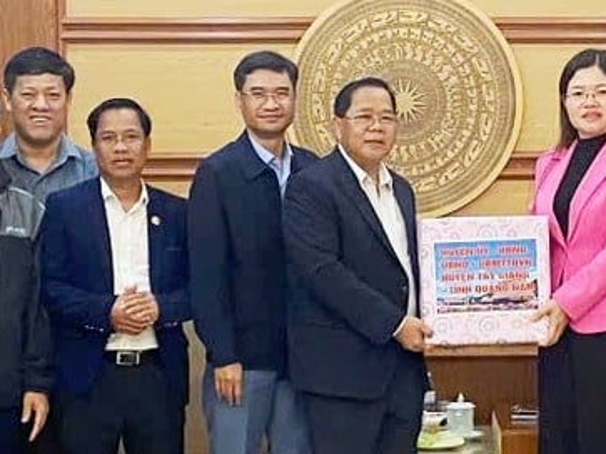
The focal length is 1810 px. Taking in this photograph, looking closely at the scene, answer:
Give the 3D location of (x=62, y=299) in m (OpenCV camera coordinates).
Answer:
(-0.64, 0.19, 4.90)

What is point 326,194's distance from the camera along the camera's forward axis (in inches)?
190

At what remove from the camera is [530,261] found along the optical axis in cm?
484

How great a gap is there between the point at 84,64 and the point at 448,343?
1.98 metres

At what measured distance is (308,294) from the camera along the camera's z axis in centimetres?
483

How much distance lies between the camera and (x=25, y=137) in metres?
5.23

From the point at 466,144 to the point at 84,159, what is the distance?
1.49 m

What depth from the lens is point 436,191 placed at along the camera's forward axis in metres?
6.18

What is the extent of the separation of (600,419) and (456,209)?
1.50 meters

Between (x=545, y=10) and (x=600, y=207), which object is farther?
(x=545, y=10)

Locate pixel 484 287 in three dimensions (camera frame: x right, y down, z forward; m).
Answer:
(0.49, 0.16, 4.83)

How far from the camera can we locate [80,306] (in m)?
4.88

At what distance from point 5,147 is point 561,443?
74.2 inches

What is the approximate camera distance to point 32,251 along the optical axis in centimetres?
488

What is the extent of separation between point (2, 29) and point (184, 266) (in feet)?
4.98

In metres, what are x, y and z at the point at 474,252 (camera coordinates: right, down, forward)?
(0.46, 0.07, 4.84)

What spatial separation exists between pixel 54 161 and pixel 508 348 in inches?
68.4

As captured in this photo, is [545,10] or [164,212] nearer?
[164,212]

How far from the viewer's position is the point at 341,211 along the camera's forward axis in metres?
4.82

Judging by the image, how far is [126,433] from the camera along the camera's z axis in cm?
497

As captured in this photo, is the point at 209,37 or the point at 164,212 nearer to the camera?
the point at 164,212
